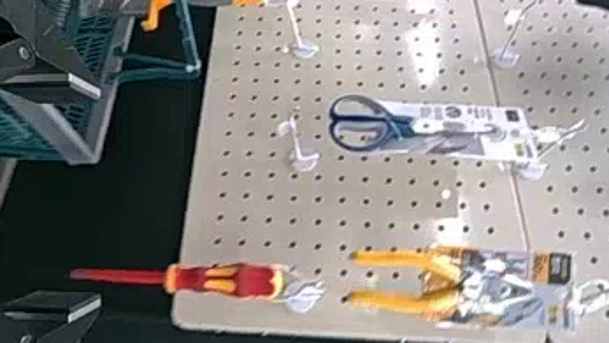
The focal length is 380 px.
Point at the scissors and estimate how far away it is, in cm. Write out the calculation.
Position in the image: (390, 127)
Edge pixels: (330, 123), (495, 126)
Apparent size = sqrt((495 - 330)**2 + (126 - 123)**2) = 165 px
Physical size ~ 17.4 cm
Distance = focal length * physical size / apparent size = 380 * 17.4 / 165 = 40.1 cm
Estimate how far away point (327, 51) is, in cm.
54.8
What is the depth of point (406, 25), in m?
0.567
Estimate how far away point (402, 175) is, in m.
0.472
